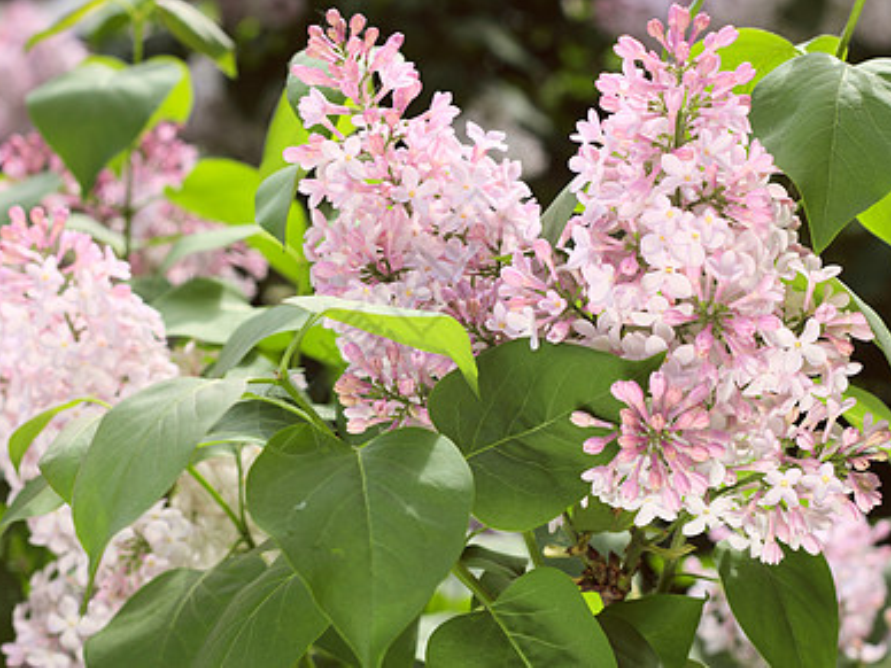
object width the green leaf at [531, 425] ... 60 mm
